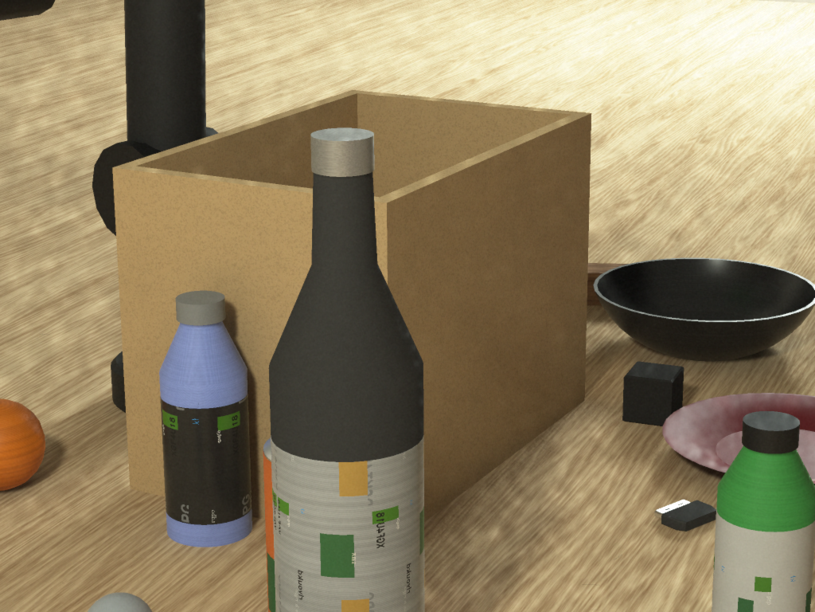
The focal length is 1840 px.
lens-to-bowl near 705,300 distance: 5.2 ft
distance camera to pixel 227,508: 3.7 ft
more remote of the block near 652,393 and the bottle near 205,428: the block
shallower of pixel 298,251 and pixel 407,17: pixel 298,251
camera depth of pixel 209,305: 3.6 ft
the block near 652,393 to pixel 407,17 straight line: 6.7 ft
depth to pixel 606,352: 4.9 ft
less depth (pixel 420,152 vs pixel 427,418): pixel 427,418
